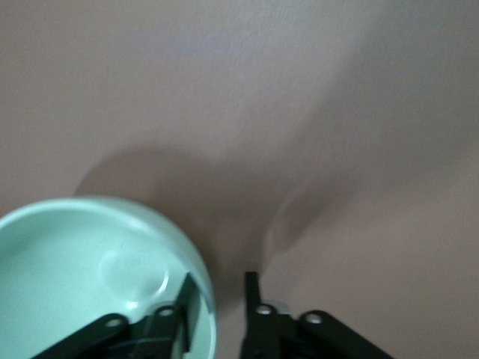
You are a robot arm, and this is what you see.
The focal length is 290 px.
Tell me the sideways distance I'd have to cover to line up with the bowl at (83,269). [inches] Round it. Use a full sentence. Lining my fingers up with the bowl at (83,269) takes a sideways move of 4 in left.
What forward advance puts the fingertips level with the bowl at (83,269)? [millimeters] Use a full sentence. To be level with the bowl at (83,269), the gripper must still advance 20 mm.
